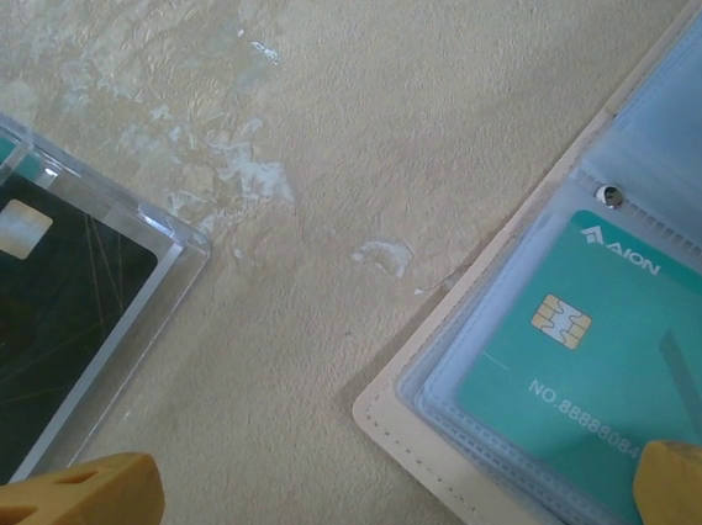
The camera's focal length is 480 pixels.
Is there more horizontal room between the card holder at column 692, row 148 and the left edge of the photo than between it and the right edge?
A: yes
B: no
A: yes
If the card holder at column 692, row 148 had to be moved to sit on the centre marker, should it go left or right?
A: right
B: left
B: left
